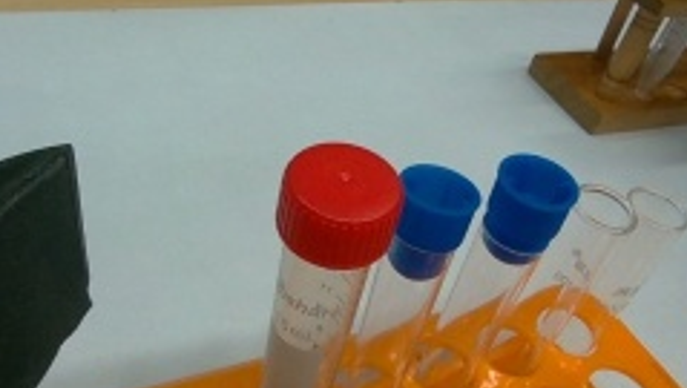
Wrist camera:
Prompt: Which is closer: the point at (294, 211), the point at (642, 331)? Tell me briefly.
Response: The point at (294, 211) is the nearer one.

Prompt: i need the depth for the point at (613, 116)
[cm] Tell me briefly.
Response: That's 36 centimeters.

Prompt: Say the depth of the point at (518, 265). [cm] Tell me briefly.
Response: That's 13 centimeters.

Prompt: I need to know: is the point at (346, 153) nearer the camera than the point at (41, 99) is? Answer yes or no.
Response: Yes.

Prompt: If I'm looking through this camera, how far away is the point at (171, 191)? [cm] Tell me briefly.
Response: 27 centimeters from the camera.

